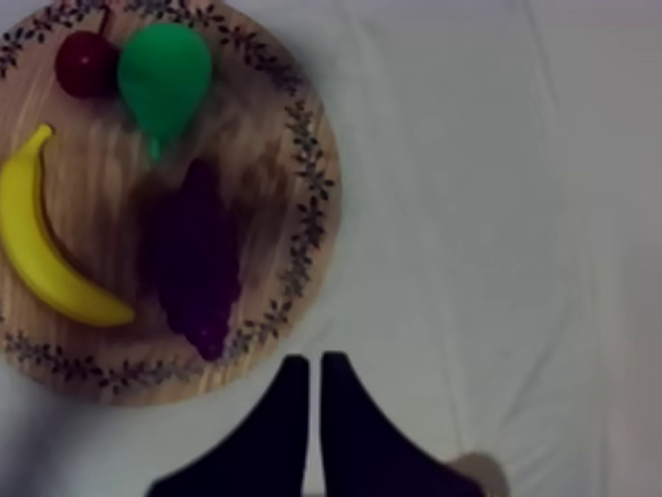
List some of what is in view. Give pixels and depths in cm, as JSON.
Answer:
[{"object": "grapes", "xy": [196, 258], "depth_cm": 31.3}]

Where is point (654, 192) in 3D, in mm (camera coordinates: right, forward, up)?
(302, 409, 53)

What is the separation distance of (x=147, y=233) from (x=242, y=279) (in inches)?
3.07

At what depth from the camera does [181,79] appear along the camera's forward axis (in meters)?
0.30

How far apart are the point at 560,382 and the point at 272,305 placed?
1.034 ft

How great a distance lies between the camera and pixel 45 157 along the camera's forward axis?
12.49 inches

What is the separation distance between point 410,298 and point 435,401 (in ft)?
0.32

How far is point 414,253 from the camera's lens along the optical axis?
41.2 cm

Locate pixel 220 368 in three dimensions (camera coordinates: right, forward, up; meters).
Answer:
(-0.080, 0.357, -0.086)

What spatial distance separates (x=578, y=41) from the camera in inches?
16.92

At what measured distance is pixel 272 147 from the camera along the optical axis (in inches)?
14.45

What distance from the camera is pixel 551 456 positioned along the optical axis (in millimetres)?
486

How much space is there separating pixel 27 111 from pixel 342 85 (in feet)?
0.78

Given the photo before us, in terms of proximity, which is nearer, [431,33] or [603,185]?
[431,33]

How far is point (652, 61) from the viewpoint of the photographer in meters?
0.37

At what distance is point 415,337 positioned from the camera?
41.8cm

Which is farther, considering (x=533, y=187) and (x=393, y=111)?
(x=533, y=187)

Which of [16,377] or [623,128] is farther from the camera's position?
[623,128]
